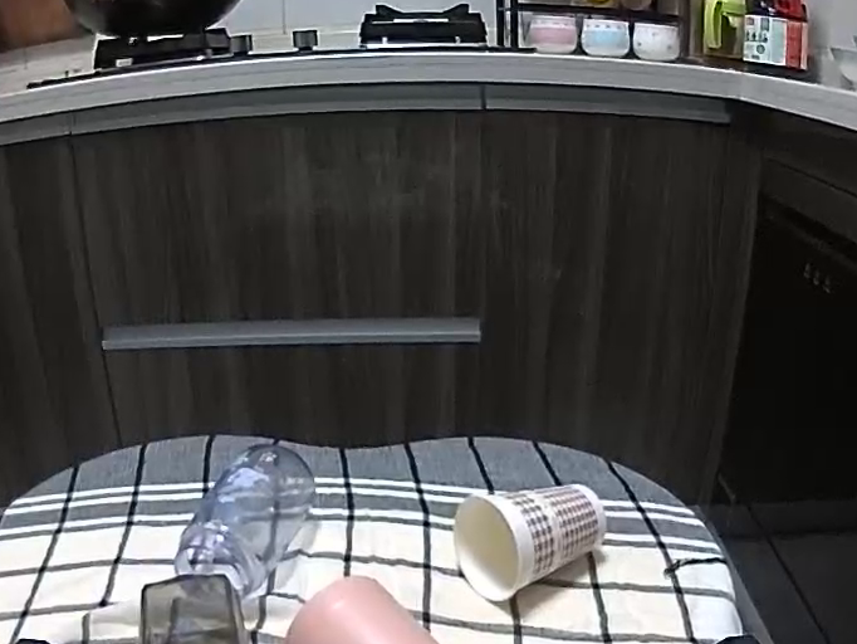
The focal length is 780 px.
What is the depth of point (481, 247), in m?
1.09
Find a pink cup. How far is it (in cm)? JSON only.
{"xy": [356, 643], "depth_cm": 40.6}
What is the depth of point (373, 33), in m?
1.14
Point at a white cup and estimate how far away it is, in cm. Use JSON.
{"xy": [515, 541], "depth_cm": 48.8}
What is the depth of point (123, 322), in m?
1.15
